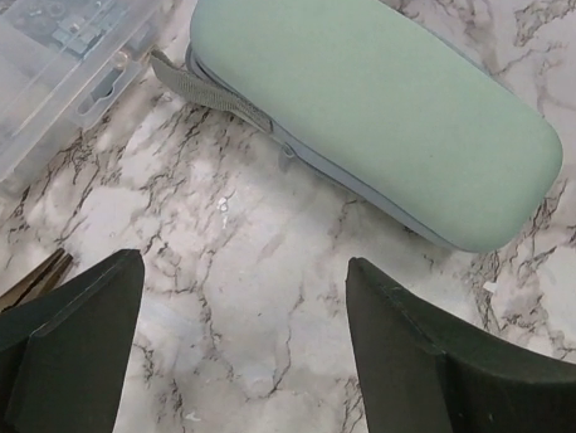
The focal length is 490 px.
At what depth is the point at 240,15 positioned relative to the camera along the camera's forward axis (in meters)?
0.218

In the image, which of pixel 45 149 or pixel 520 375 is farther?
pixel 45 149

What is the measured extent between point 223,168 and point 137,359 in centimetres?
10.4

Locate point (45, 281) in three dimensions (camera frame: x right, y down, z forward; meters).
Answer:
(-0.111, 0.030, 0.219)

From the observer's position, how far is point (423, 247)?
0.266 m

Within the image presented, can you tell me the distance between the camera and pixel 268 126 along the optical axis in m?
0.237

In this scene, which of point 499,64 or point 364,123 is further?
point 499,64

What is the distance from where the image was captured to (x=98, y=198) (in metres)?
0.243

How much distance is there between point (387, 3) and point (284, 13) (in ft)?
0.405

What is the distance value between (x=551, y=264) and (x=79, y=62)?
26.4 cm

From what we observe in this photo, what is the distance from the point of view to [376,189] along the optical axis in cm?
22.1

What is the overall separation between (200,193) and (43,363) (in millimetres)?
174

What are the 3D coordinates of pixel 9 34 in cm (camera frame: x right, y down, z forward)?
(-12.7, -8.3, 21.5)

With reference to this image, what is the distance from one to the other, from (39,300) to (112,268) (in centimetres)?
2.5

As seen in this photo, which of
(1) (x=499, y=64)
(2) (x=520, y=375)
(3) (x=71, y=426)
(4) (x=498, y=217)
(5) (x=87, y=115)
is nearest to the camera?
(2) (x=520, y=375)

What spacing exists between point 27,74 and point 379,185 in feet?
0.532

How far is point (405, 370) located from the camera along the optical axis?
3.48 inches

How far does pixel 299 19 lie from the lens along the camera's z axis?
0.218 meters

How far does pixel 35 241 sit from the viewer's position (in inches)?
9.09

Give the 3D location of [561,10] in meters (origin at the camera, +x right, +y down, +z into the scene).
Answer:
(0.184, -0.138, 0.336)

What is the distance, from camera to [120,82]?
9.37 inches

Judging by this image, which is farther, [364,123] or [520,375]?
[364,123]

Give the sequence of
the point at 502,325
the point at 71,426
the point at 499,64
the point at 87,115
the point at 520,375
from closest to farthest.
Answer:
1. the point at 520,375
2. the point at 71,426
3. the point at 87,115
4. the point at 502,325
5. the point at 499,64
